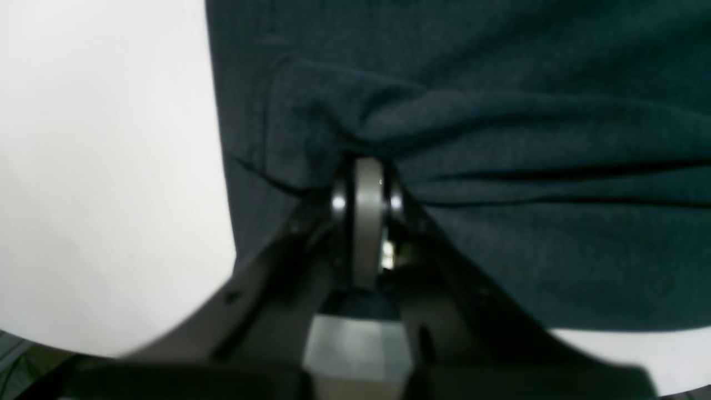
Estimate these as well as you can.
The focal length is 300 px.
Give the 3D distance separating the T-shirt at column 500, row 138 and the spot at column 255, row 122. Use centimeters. 9.3 cm
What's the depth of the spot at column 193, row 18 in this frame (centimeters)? 10.7 cm
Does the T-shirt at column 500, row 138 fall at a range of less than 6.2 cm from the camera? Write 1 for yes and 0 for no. 0
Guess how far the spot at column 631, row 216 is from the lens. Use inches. 4.6 in
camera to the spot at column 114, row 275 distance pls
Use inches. 5.9 in
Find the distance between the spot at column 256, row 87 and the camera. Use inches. 4.4 in
